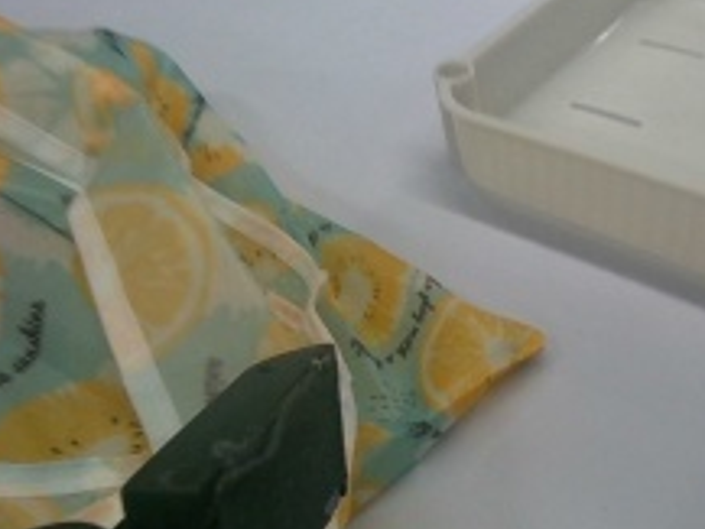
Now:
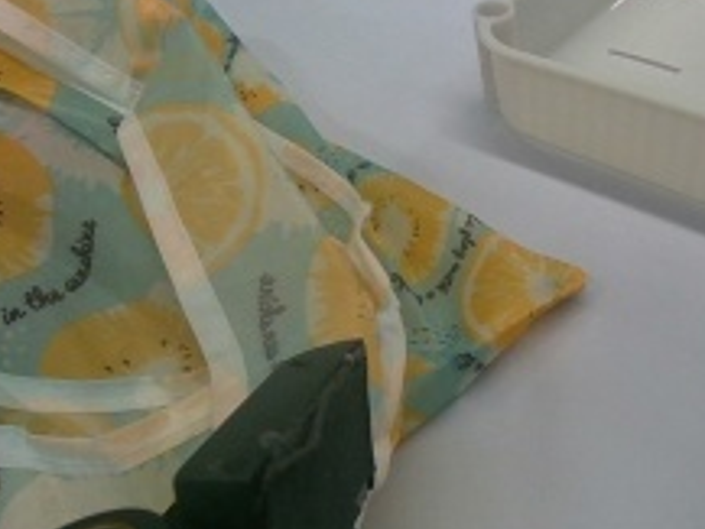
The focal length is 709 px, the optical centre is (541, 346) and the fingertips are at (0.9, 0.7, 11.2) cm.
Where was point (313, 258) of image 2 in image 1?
[260, 340]
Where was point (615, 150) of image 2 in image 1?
[574, 209]
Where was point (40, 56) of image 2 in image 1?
out of view
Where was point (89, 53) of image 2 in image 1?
[43, 131]
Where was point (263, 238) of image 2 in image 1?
[211, 321]
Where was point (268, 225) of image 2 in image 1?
[215, 308]
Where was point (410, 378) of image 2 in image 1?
[364, 449]
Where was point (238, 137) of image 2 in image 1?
[188, 219]
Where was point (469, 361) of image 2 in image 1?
[425, 430]
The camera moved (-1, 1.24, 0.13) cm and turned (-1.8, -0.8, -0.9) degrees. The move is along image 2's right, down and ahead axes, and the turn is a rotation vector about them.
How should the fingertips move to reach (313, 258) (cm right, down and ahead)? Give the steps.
In image 1: (260, 340)
Lens distortion: small
Without the rotation = (260, 340) rotated by (1.8, 0.8, 0.9) degrees = (271, 313)
Parallax in y = 313 - 258 = 55 px
Pixels from centre = 313 - 346 = -33 px
Depth = (focal length · move down - pixels from centre · move ahead) / parallax = (709 · 1.24 - (-33) · 0.13) / 55 = (879.16 - (-4.29)) / 55 = 883.45 / 55 = 16.1 cm
Right of the camera = (x - centre x) · depth / focal length = (313 - 541) · 16.1 / 709 = -5.2 cm
Down from the camera = (y - centre y) · depth / focal length = (258 - 346) · 16.1 / 709 = -2.0 cm
From the fingertips = (right, down, depth) - fingertips = (-5.2, -2.0, 16.1) - (0.9, 0.7, 11.2) = (-6.1, -2.7, 4.9) cm
Between the fingers? no
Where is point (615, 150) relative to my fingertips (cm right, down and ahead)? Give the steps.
In image 1: (574, 209)
Lens distortion: small
Without the rotation = (574, 209) rotated by (1.8, 0.8, 0.9) degrees = (587, 186)
Parallax in y = 186 - 150 = 36 px
Pixels from centre = 186 - 346 = -160 px
Depth = (focal length · move down - pixels from centre · move ahead) / parallax = (709 · 1.24 - (-160) · 0.13) / 36 = (879.16 - (-20.8)) / 36 = 899.96 / 36 = 25.0 cm
Right of the camera = (x - centre x) · depth / focal length = (615 - 541) · 25.0 / 709 = 2.6 cm
Down from the camera = (y - centre y) · depth / focal length = (150 - 346) · 25.0 / 709 = -6.9 cm
From the fingertips = (right, down, depth) - fingertips = (2.6, -6.9, 25.0) - (0.9, 0.7, 11.2) = (1.7, -7.6, 13.8) cm
Between the fingers? no
